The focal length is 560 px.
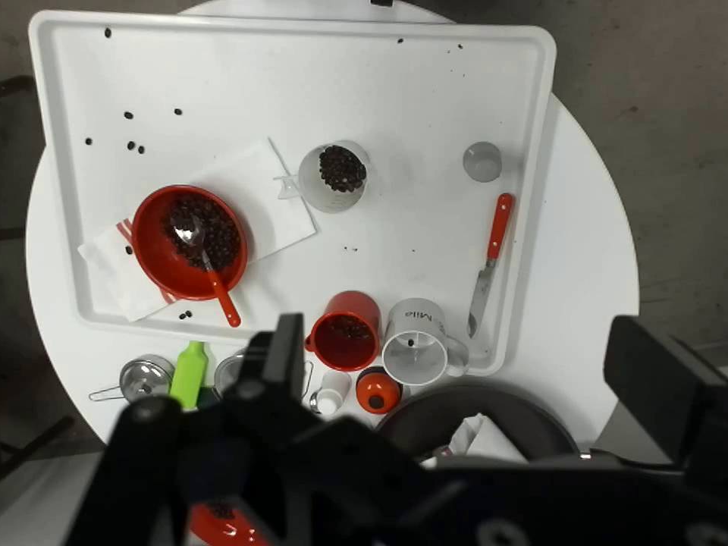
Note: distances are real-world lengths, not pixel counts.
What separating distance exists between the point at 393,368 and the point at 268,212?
27.6 centimetres

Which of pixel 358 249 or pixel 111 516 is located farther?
pixel 358 249

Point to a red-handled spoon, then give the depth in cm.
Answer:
(220, 292), 75.3 cm

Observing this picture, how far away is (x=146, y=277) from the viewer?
82.6 cm

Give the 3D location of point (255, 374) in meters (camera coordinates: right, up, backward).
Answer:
(-0.025, -0.024, -0.129)

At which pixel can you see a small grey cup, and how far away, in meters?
[482, 162], 0.679 meters

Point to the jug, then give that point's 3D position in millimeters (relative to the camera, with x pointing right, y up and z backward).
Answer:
(317, 195), at (-62, 103, -737)

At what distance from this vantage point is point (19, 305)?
1.774 meters

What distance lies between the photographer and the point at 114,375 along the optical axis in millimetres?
913

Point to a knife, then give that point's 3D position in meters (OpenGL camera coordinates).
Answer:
(491,251), at (0.167, 0.029, -0.738)

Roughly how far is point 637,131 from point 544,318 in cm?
92.0

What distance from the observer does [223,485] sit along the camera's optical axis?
4.50 inches

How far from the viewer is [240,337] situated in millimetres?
842

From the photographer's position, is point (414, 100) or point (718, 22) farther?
point (718, 22)

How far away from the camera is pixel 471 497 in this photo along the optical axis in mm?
81

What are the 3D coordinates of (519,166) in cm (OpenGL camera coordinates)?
(19.3, 13.3, -69.9)

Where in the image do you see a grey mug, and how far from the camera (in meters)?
[416,352], 0.783 meters

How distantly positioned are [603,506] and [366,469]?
0.124 ft

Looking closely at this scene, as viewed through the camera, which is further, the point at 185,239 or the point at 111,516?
the point at 185,239

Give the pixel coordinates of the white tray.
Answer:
[439,114]

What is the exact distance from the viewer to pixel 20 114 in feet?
4.974

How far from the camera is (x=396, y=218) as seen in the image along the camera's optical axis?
2.441ft

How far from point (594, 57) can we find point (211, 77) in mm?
1066
